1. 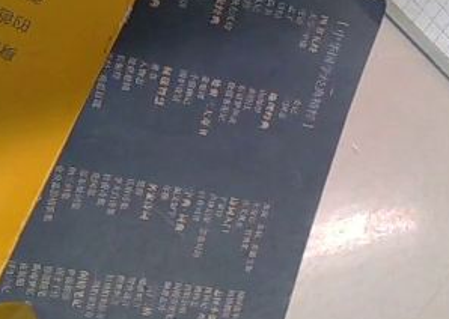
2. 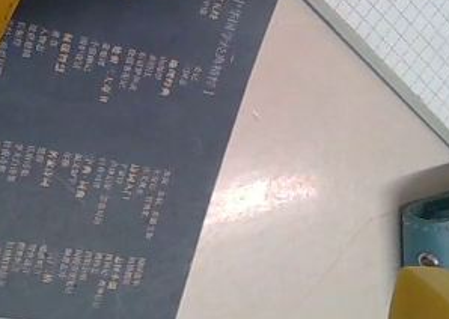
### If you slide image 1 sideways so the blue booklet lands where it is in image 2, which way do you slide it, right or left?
left

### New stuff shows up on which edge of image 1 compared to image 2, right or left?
left

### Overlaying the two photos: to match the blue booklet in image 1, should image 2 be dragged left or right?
right

